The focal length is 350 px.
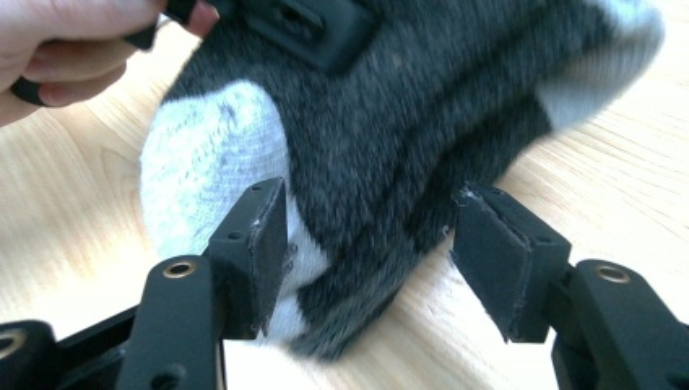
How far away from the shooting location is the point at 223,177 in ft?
0.386

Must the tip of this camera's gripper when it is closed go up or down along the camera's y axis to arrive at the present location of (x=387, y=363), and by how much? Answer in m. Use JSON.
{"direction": "down", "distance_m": 0.058}

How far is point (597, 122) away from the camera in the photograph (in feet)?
0.566

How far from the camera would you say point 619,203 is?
15.1 cm

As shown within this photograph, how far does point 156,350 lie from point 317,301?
0.089 m

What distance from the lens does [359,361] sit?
13.7cm

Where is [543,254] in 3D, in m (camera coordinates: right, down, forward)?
(0.038, 0.012, 0.068)

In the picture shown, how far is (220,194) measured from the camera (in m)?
0.118

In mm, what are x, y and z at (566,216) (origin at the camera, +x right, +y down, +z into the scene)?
(96, 10, 152)

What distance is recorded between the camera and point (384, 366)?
0.135 metres

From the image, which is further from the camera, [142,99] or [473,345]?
[142,99]

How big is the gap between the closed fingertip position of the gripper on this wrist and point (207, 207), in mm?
54

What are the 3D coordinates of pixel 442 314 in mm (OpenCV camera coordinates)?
(39, 48, 141)

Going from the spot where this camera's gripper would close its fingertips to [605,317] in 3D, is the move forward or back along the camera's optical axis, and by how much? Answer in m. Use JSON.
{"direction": "back", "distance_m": 0.059}

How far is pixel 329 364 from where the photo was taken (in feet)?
0.452

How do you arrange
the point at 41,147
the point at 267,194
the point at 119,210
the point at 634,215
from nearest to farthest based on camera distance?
1. the point at 267,194
2. the point at 634,215
3. the point at 119,210
4. the point at 41,147

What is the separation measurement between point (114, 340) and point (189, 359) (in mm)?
29

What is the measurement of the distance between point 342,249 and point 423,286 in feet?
0.142

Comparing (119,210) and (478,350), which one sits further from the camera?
(119,210)

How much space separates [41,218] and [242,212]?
18.5cm

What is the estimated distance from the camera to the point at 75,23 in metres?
0.120

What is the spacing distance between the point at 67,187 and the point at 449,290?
21.7 cm

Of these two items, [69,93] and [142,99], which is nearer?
[69,93]

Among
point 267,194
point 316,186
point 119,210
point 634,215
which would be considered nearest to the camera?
point 267,194

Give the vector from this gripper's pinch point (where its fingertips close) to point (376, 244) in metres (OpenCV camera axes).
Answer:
(0.003, 0.012, 0.017)

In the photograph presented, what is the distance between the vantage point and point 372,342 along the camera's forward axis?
140 millimetres

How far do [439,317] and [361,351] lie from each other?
3.4 cm
